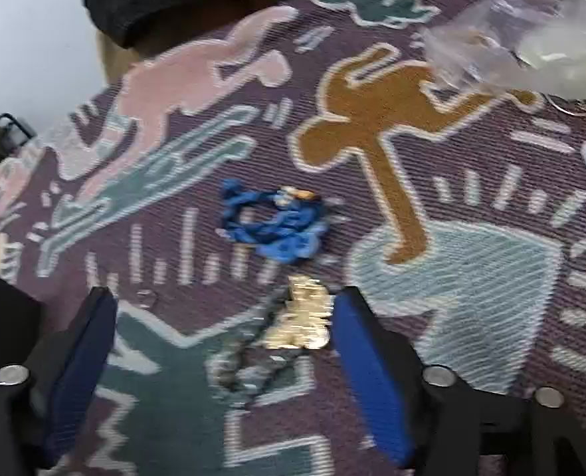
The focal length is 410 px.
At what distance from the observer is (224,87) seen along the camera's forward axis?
363 millimetres

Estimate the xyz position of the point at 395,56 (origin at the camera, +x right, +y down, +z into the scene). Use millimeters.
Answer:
(86, -140, 296)

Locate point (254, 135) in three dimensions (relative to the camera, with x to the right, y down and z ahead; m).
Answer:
(-0.028, -0.078, 0.306)

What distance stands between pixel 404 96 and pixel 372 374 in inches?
9.01

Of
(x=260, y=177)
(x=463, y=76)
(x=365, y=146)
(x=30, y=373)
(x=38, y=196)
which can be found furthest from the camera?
(x=38, y=196)

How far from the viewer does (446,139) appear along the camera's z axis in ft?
0.783

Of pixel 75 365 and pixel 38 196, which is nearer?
pixel 75 365

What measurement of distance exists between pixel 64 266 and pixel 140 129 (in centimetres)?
15.9

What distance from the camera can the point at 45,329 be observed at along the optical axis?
27.5 cm

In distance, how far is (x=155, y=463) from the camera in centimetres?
19.1

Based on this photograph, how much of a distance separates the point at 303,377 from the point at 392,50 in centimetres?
25.4

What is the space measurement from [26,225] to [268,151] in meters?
0.282

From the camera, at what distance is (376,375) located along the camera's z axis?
0.086 meters

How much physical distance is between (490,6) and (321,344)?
25.1 cm

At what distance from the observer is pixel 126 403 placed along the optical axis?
8.60 inches

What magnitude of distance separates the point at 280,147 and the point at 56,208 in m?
0.244

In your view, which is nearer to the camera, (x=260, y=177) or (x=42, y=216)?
(x=260, y=177)

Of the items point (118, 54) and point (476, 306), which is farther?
point (118, 54)

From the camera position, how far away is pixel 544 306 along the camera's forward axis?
16.7 cm

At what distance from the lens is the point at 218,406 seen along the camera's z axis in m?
0.201

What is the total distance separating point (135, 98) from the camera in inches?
15.48

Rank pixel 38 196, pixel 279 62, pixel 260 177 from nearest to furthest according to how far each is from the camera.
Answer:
pixel 260 177 < pixel 279 62 < pixel 38 196

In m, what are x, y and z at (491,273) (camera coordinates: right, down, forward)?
(0.099, 0.020, 0.187)
